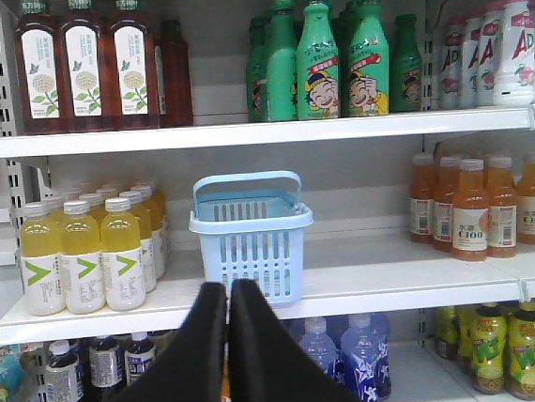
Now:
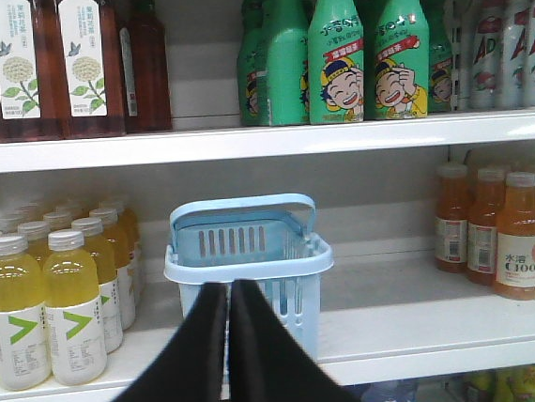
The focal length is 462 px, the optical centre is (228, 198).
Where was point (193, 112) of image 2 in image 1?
[210, 111]
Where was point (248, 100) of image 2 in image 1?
[253, 102]
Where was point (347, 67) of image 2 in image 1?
[324, 77]
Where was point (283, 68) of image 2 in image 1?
[279, 77]
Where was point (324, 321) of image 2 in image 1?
[312, 274]
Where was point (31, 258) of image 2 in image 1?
[92, 218]
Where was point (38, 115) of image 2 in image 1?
[99, 113]
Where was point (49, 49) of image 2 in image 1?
[107, 65]
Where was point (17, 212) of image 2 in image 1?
[74, 188]
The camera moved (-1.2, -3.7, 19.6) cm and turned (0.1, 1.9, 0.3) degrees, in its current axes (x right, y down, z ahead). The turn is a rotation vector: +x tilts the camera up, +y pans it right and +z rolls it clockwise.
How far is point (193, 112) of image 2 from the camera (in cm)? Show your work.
Same point in image 1: (210, 111)
Lens distortion: small
Corrected for the turn = (210, 111) rotated by (-0.1, -1.9, -0.3) degrees = (194, 112)
Parallax in x = 194 - 193 = 1 px, too small to triangulate
Depth by eye ≈ 84.4 cm
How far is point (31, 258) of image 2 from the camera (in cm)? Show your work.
Same point in image 1: (92, 218)
Lens distortion: small
Corrected for the turn = (92, 218) rotated by (-0.1, -1.9, -0.3) degrees = (75, 220)
Parallax in x = 75 - 31 = 44 px
Pixels from centre = 75 - 228 = -153 px
Depth = (focal length · move right - pixels from centre · move ahead) / parallax = (462 · (-1.2) - (-153) · 19.6) / 44 = (-554.4 - (-2998.8)) / 44 = 2444.4 / 44 = 55.6 cm
